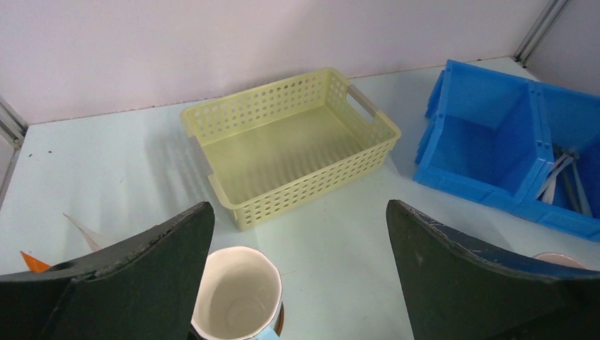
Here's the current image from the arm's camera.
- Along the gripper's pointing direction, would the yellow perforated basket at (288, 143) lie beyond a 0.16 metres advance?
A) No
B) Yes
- B
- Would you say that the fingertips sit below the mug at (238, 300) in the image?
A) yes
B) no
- B
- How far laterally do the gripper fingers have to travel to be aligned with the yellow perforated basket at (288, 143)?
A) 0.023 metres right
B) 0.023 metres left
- B
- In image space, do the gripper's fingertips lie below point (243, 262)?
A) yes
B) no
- B
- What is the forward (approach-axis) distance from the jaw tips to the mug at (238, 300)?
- 0.010 metres.
